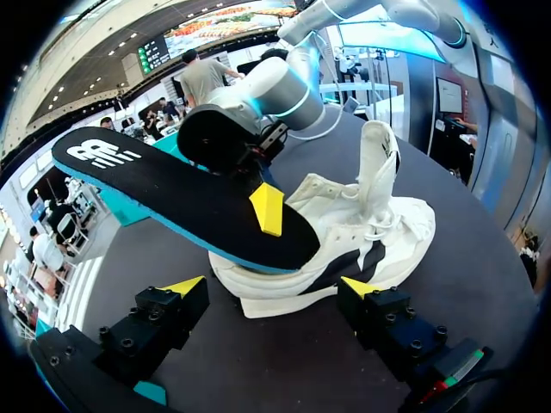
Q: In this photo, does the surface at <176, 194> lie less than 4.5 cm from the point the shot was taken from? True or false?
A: false
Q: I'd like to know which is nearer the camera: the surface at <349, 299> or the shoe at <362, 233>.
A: the surface at <349, 299>
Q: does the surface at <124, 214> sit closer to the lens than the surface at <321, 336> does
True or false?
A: false
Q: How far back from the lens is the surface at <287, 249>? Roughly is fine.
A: approximately 14 cm
